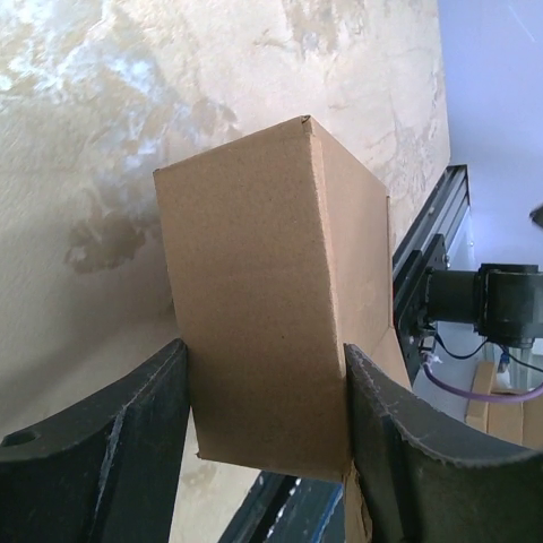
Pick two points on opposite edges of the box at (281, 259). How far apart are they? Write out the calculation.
Physical span ~ 9.7 cm
Edge pixels: (261, 131), (315, 477)
Span in the image = sqrt((315 - 261)**2 + (477 - 131)**2) = 350 px
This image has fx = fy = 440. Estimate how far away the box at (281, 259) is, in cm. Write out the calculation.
Distance from the camera = focal length * physical span / span in the image = 440 * 9.7 / 350 = 12.2 cm
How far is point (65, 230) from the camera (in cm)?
16.7
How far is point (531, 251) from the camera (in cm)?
74.8
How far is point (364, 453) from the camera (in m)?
0.087
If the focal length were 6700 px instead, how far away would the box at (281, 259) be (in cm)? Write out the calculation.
Distance from the camera = focal length * physical span / span in the image = 6700 * 9.7 / 350 = 185.7 cm
